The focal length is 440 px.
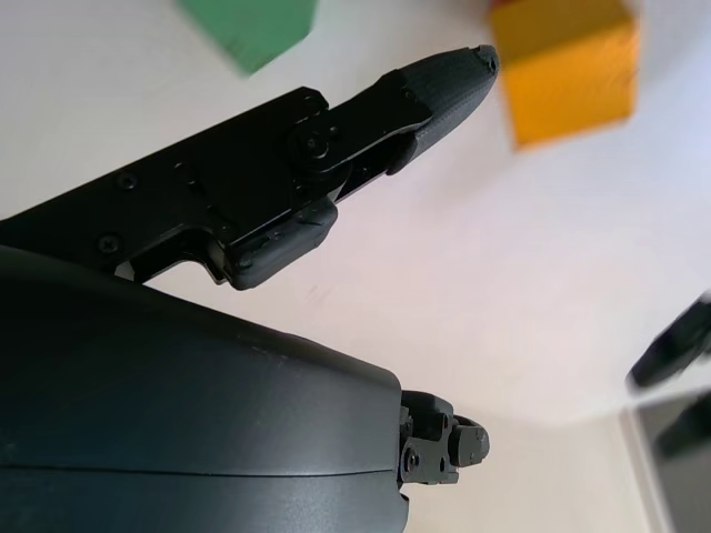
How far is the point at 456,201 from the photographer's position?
0.358 m

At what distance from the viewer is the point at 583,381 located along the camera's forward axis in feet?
2.089

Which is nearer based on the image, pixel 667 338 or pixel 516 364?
pixel 667 338

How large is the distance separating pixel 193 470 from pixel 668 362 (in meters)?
0.335

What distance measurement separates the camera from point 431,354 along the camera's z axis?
1.946ft

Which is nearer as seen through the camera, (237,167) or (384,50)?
(237,167)

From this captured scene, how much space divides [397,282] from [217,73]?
0.865 ft

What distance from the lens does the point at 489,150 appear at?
1.026 feet

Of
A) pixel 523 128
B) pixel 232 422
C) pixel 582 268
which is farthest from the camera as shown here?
pixel 582 268

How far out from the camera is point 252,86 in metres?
0.283

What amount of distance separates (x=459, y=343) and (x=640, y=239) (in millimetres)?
250

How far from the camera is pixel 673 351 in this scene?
0.959 ft

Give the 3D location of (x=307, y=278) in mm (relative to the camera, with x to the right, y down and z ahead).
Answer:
(-60, 11, 458)

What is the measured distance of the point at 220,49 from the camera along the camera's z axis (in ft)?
0.694

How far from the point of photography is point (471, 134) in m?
0.302

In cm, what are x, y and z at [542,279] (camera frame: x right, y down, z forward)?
(17.8, 1.2, 43.6)

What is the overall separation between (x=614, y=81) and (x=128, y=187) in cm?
16.4

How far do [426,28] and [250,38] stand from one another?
100 millimetres

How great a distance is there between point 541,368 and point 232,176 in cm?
60.8

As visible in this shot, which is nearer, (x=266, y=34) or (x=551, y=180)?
(x=266, y=34)

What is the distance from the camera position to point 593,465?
91.8cm

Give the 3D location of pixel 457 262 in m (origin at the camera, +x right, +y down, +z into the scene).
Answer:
(0.090, -0.005, 0.427)

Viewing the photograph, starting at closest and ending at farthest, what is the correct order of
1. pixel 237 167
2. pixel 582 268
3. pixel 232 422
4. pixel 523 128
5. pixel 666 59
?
pixel 232 422, pixel 237 167, pixel 523 128, pixel 666 59, pixel 582 268
